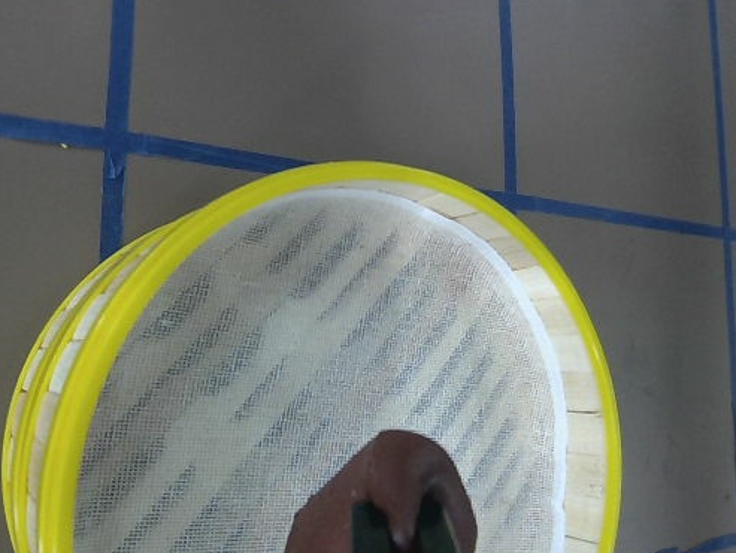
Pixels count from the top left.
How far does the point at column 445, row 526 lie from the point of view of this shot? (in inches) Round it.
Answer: 6 inches.
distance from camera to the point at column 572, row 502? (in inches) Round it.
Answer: 12 inches.
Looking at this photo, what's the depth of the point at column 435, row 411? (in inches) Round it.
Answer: 11 inches.
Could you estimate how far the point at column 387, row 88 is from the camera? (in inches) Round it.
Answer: 16 inches.
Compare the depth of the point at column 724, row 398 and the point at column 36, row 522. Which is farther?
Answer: The point at column 724, row 398.
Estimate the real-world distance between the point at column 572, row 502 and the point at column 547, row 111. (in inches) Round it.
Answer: 11 inches.
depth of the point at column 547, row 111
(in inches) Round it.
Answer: 18 inches.
